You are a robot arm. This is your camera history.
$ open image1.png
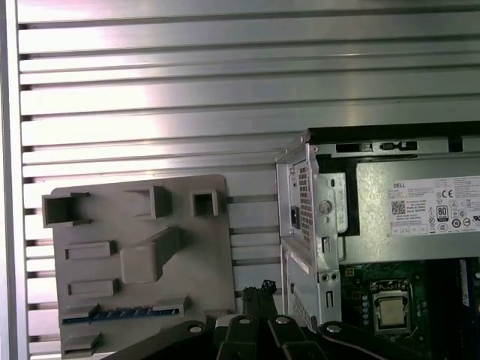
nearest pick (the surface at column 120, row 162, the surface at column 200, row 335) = surface at column 200, row 335
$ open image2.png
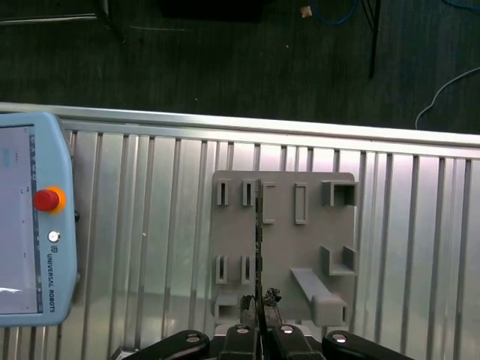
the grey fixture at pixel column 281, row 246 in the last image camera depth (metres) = 0.435
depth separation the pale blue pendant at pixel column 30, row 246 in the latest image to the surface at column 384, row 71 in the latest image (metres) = 0.845
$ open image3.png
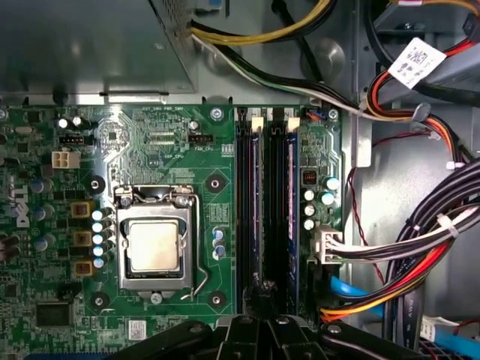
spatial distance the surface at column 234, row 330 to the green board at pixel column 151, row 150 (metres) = 0.125
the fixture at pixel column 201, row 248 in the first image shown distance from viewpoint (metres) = 0.369
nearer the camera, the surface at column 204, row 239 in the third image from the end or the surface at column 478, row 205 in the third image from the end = surface at column 478, row 205 in the third image from the end
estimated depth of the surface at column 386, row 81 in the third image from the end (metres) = 0.386
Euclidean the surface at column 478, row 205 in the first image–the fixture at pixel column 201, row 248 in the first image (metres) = 0.278
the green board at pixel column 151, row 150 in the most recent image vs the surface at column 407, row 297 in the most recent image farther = green board at pixel column 151, row 150 in the most recent image
